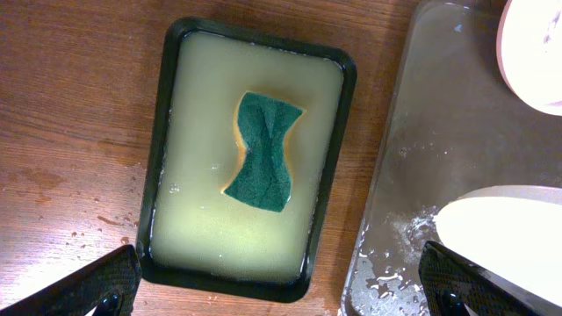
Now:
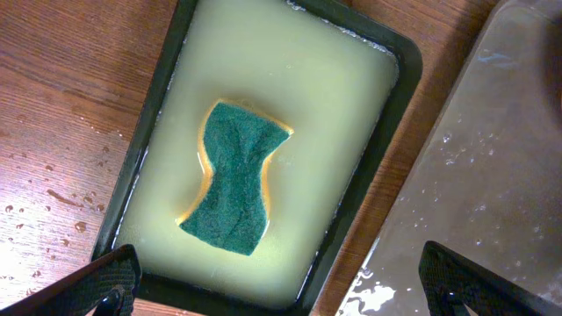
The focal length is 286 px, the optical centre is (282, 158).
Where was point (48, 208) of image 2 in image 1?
[100, 230]
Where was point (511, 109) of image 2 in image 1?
[456, 83]
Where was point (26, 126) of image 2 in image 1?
[77, 172]
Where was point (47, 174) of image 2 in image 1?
[96, 204]
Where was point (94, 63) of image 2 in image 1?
[115, 117]
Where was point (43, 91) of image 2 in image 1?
[84, 145]
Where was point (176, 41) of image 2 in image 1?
[167, 90]
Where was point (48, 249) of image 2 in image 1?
hidden
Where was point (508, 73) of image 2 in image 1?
[446, 53]
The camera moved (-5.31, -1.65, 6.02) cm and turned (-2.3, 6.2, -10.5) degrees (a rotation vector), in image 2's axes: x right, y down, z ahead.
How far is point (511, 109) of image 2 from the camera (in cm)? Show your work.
Match in image 1: (456, 83)
Lens distortion: small
Without the rotation = (456, 83) rotated by (2.3, -6.2, 10.5) degrees = (428, 104)
Disparity in x = 428 - 511 = -83 px
Pixels from centre = 428 - 282 = 146 px
Depth = (focal length · move right - pixels from centre · move ahead) / disparity = (286 · (-5.31) - 146 · 6.02) / (-83) = (-1518.66 - 878.92) / (-83) = -2397.58 / (-83) = 28.9 cm
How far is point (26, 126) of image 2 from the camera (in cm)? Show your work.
Match in image 1: (77, 172)
Lens distortion: small
Without the rotation = (77, 172) rotated by (2.3, -6.2, 10.5) degrees = (28, 117)
Disparity in y = 117 - 126 = -9 px, too small to triangulate
Depth ≈ 23.7 cm
